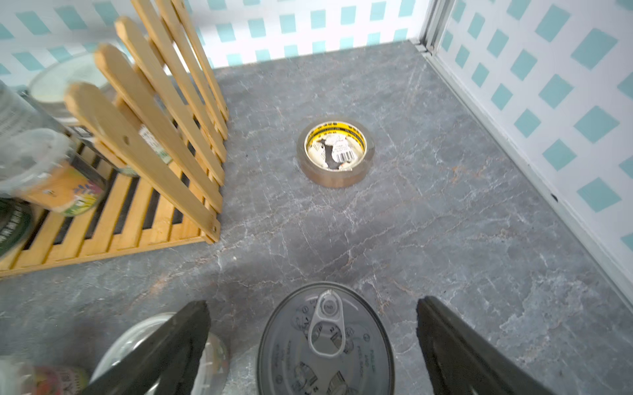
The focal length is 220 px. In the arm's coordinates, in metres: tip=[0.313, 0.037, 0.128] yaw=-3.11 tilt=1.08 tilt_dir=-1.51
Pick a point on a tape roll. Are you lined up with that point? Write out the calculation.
Tape roll: pixel (335, 143)
Where the gripper would land if it went straight down: (316, 328)
Gap right in the picture ~ 0.023 m
Gap up in the picture ~ 0.206 m
Picture right, in the arm's axes = (cos(yaw), sin(yaw)) = (cos(-3.11), sin(-3.11)) = (-1.000, -0.032)
Picture up, in the arm's axes = (-sin(yaw), cos(yaw)) = (0.032, -1.000)
Move = gap right * picture right + gap up * picture up = 0.023 * (-1.000, -0.032) + 0.206 * (0.032, -1.000) = (-0.016, -0.207) m
Target = tip + move = (0.313, 0.037) + (-0.016, -0.207) = (0.297, -0.170) m
Length of the move = sqrt((-0.016)**2 + (-0.207)**2) = 0.208 m
Lined up (within 0.02 m)? 0.208 >= 0.02, so no
